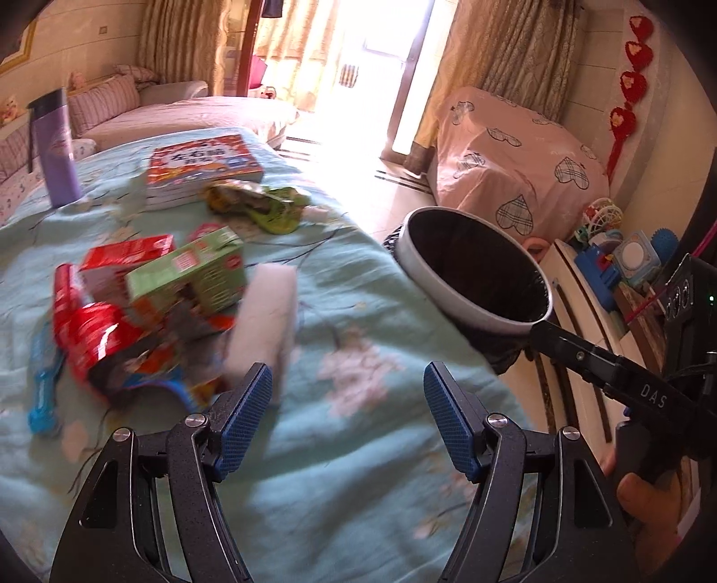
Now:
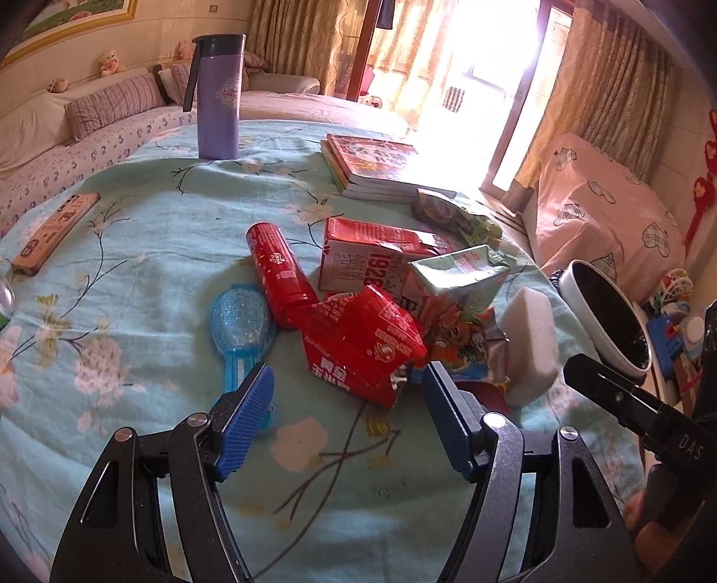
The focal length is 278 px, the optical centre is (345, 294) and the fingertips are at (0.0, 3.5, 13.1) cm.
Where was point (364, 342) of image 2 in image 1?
[75, 356]
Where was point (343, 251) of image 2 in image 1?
[97, 276]
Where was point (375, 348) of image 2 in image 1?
[77, 361]
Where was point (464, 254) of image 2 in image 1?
[189, 247]
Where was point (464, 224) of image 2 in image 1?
[258, 204]
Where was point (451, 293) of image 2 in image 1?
[154, 295]
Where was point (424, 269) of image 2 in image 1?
[135, 277]
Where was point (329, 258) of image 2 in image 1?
[89, 284]
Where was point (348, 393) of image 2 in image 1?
[100, 398]
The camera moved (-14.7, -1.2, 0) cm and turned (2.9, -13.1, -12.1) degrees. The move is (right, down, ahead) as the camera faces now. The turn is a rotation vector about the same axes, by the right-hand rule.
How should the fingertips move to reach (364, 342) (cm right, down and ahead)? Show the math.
Same point in image 1: (75, 356)
Lens distortion: too large to triangulate
Depth ≈ 13.4 cm
Right of the camera = (x − centre x) × depth / focal length = (364 − 345) × 13.4 / 278 = 0.9 cm
Down from the camera = (y − centre y) × depth / focal length = (342 − 294) × 13.4 / 278 = 2.3 cm
Offset = (right, down, depth) − fingertips = (0.9, 2.3, 13.4) − (0.0, 3.5, 13.1) = (0.9, -1.2, 0.3) cm
If I closed now, would that point be between the fingertips? maybe
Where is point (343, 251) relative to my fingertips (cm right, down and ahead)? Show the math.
Same point in image 1: (97, 276)
Lens distortion: too large to triangulate
Depth ≈ 18.8 cm
Right of the camera = (x − centre x) × depth / focal length = (343 − 345) × 18.8 / 278 = -0.1 cm
Down from the camera = (y − centre y) × depth / focal length = (251 − 294) × 18.8 / 278 = -2.9 cm
Offset = (right, down, depth) − fingertips = (-0.1, -2.9, 18.8) − (0.0, 3.5, 13.1) = (-0.1, -6.4, 5.7) cm
If I closed now, would that point be between the fingertips? no
